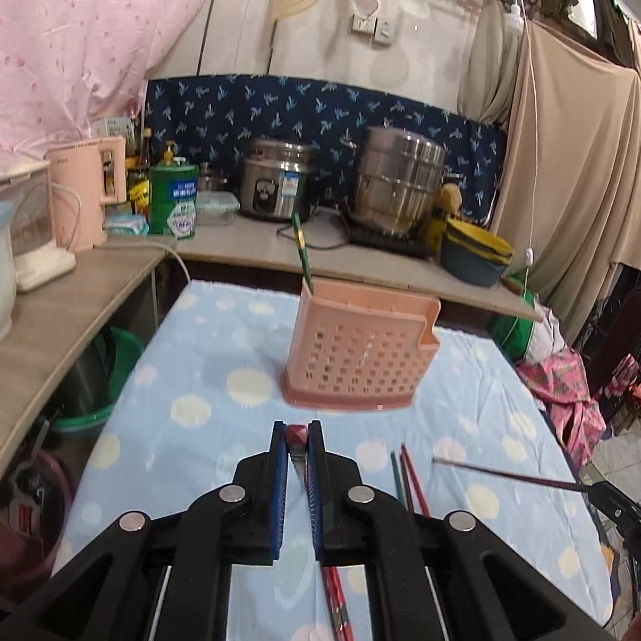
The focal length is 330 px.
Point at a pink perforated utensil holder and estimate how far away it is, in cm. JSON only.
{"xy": [362, 344], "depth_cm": 35.7}
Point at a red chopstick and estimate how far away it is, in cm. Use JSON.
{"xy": [406, 459], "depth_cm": 36.1}
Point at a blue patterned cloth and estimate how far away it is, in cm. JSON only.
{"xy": [211, 116], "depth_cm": 99.1}
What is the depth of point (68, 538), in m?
0.21
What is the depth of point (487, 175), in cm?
100.1
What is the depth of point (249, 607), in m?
0.21
